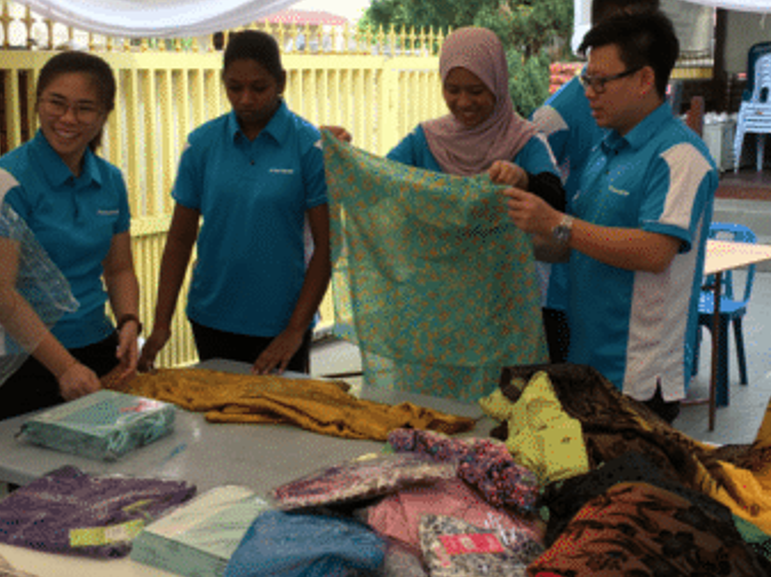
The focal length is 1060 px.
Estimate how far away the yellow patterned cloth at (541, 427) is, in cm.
212.0
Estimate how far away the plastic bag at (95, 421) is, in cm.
239.6
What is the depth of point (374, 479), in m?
2.000
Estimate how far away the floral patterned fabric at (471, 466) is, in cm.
202.0
